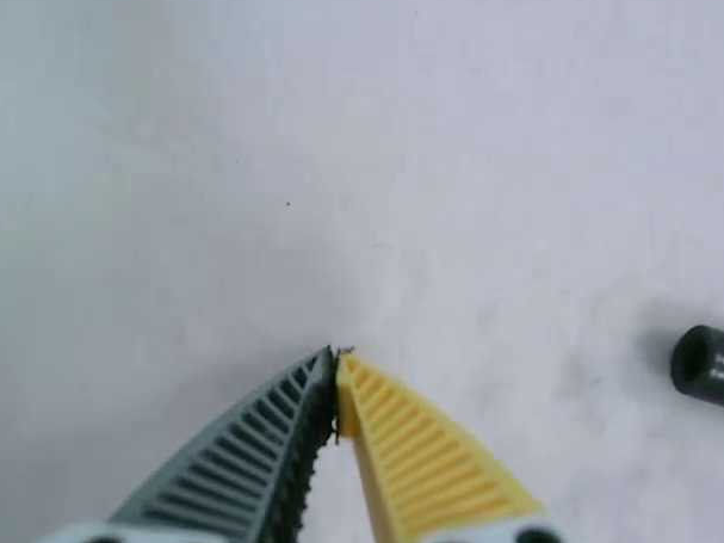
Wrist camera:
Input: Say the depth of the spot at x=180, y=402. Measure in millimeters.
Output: 142 mm.
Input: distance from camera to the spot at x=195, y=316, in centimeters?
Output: 14.4 cm.
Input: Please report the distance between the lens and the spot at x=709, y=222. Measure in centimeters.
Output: 14.5 cm.
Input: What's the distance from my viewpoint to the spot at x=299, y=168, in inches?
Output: 5.8 in.
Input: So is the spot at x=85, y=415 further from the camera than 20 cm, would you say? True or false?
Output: False.
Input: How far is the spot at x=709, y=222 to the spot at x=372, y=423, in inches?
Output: 4.2 in.
